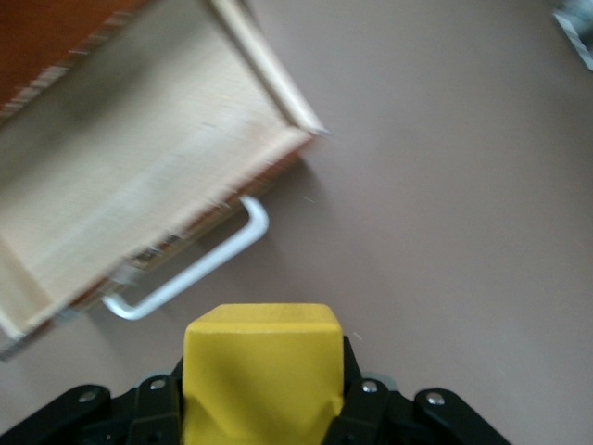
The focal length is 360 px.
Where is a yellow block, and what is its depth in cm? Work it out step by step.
Location: (264, 363)
Opposite edges: (183, 374), (342, 374)
Size in the image = 342 − 183 = 159 px
True size ≈ 4.9 cm
Depth = focal length × true size / size in the image = 360 × 4.9 / 159 = 11.1 cm
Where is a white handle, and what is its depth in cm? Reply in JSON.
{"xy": [256, 227], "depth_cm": 31.3}
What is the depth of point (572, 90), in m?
0.432
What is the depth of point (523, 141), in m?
0.439
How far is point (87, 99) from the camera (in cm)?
33.1
